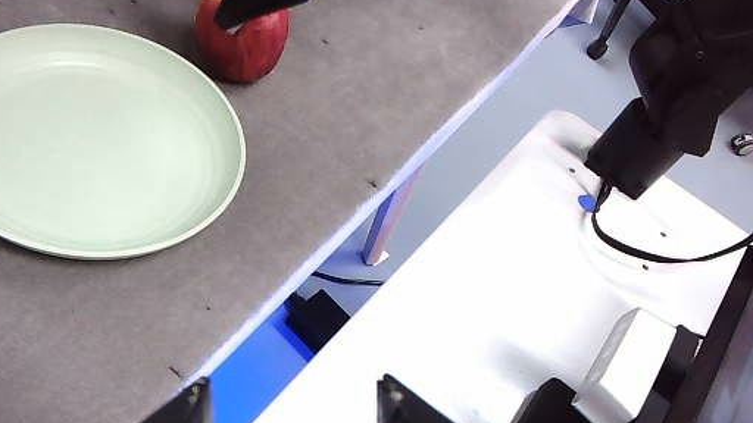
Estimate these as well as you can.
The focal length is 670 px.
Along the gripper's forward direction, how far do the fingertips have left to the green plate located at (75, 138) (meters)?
0.327
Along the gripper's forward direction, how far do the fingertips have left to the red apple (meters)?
0.402
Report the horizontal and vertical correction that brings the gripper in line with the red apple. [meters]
left 0.038 and up 0.045
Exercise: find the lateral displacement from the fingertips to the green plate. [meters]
left 0.144
